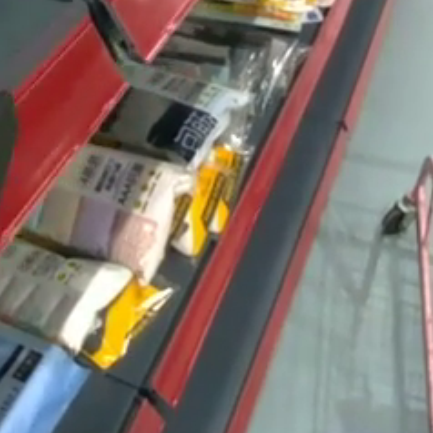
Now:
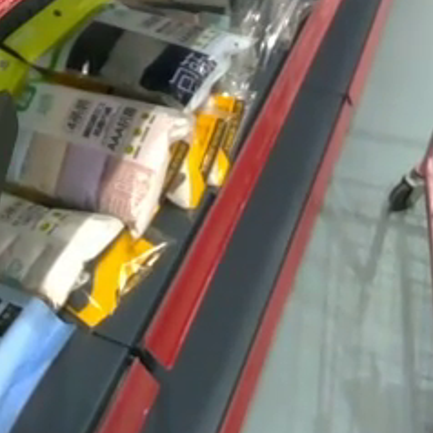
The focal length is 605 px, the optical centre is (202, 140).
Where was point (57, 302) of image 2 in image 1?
[73, 348]
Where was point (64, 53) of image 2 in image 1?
hidden
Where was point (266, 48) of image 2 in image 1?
[263, 97]
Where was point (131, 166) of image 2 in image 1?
[139, 219]
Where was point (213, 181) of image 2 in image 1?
[214, 228]
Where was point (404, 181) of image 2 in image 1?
[397, 206]
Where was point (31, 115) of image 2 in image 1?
hidden
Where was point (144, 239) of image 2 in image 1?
[151, 285]
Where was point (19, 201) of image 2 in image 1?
[37, 250]
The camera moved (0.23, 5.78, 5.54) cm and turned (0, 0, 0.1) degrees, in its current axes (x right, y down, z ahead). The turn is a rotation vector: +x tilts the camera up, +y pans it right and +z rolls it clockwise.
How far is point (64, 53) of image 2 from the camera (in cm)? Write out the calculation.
In image 1: hidden, so can't triangulate
Depth ≈ 65.3 cm
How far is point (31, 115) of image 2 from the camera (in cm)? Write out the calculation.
In image 1: hidden, so can't triangulate
Depth ≈ 61.1 cm
